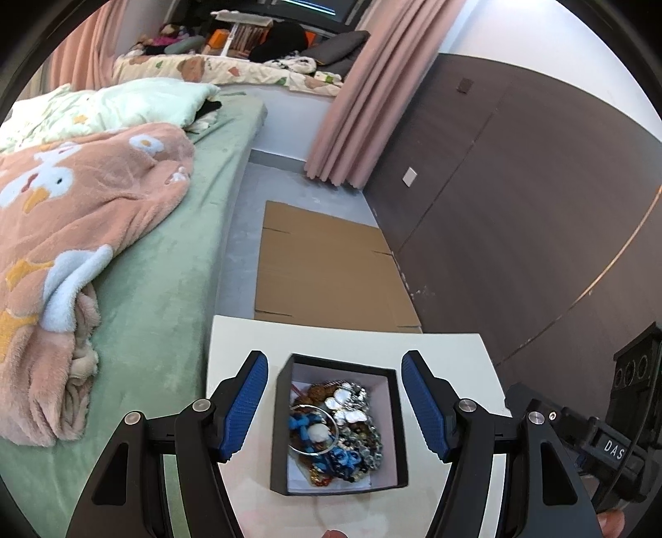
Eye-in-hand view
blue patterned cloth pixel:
not in view
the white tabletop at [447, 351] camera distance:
36 centimetres
